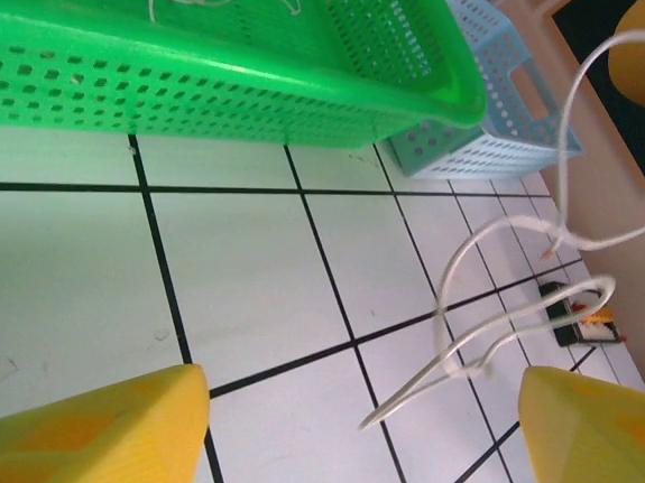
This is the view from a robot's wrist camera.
> Seen through the front of a slide of this image, which side holds the pale blue perforated plastic basket at (x=513, y=145), right or left?
right
> Were the photo reflected across its horizontal midline, where would the pale blue perforated plastic basket at (x=513, y=145) end up, right or left?
right
